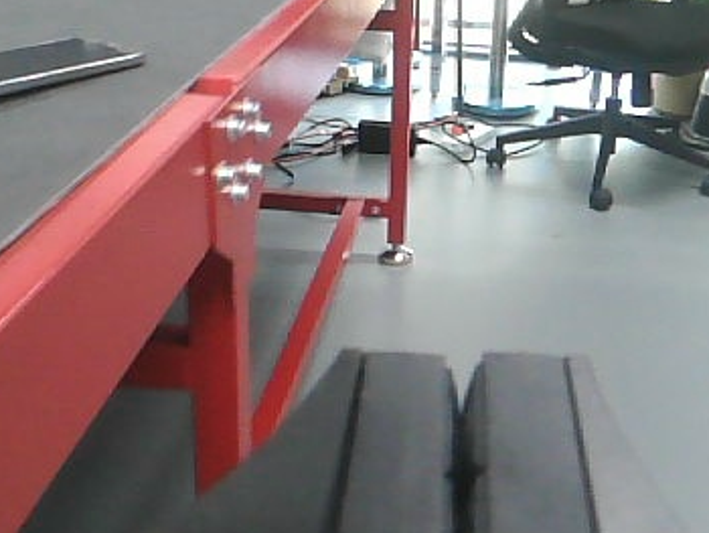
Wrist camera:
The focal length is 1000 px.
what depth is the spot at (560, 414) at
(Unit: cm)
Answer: roughly 10.6 centimetres
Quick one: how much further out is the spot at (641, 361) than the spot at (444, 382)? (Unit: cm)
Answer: roughly 173.1 centimetres
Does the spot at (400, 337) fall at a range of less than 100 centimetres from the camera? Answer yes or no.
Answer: no
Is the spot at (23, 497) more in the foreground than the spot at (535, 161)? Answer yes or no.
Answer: yes
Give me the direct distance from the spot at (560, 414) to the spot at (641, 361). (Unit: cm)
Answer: roughly 182.3 centimetres
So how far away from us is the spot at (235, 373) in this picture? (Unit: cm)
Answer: roughly 80.8 centimetres
